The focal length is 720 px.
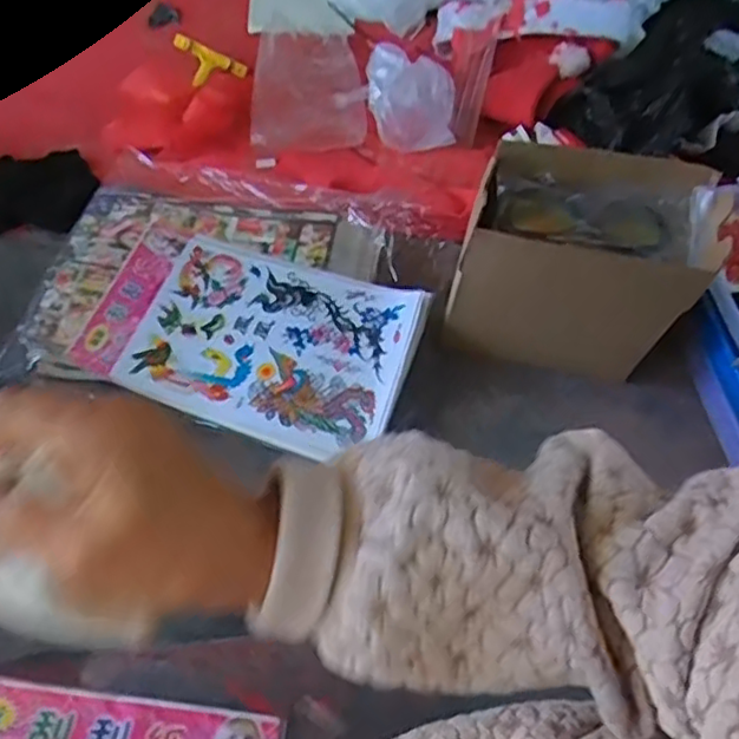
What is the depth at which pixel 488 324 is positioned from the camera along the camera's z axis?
660 millimetres

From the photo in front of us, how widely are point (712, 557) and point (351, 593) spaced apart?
0.422 feet

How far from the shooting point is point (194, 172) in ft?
2.596

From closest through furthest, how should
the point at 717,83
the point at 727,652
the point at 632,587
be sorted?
1. the point at 727,652
2. the point at 632,587
3. the point at 717,83

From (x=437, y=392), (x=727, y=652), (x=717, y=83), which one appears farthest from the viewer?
(x=717, y=83)

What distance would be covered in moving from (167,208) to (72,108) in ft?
0.614

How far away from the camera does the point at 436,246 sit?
2.399 ft

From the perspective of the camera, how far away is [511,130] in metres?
0.814

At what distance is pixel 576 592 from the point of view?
267 millimetres

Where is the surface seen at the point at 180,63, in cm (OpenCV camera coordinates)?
(-22.1, -35.8, 84.2)

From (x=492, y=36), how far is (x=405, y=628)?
2.479 ft

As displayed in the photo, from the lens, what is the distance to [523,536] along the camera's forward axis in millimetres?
261

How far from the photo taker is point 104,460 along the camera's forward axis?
0.812 feet

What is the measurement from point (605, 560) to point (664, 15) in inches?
32.40

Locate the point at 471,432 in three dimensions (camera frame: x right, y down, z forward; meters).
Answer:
(0.098, 0.061, 0.692)

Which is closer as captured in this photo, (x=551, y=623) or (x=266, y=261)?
(x=551, y=623)

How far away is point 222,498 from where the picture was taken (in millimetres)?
267

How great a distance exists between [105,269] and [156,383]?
136 millimetres

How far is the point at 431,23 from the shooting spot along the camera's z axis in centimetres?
92.6

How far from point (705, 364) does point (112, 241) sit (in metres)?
0.572

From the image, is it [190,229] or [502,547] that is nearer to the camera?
[502,547]

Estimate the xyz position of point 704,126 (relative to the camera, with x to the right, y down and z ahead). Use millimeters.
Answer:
(357, -259, 768)
